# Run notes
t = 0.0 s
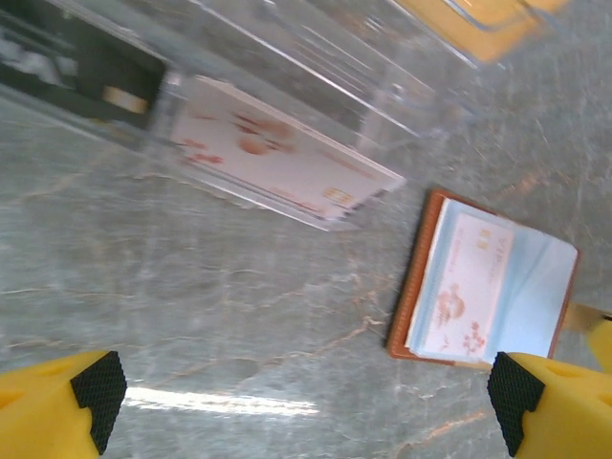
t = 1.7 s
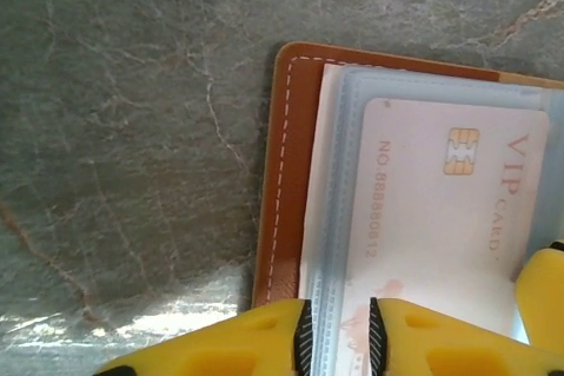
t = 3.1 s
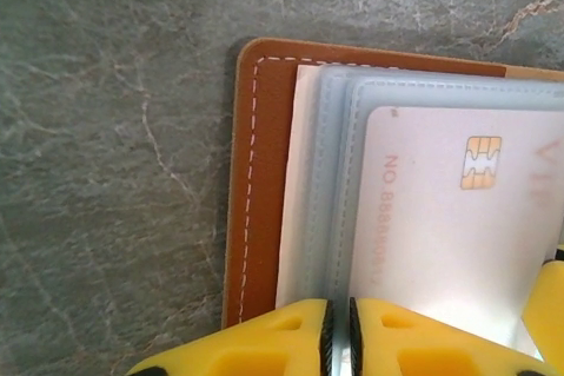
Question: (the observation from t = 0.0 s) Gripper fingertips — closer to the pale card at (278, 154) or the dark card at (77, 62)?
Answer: The pale card

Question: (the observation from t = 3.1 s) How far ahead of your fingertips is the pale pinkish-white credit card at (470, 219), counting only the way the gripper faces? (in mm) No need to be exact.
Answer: 12mm

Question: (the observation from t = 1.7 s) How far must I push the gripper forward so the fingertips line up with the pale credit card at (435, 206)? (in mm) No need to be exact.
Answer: 25mm

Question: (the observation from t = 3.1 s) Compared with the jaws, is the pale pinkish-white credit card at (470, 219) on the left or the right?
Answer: Right

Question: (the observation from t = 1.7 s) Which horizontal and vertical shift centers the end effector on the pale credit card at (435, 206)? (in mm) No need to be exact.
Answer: 23mm to the right; 11mm up

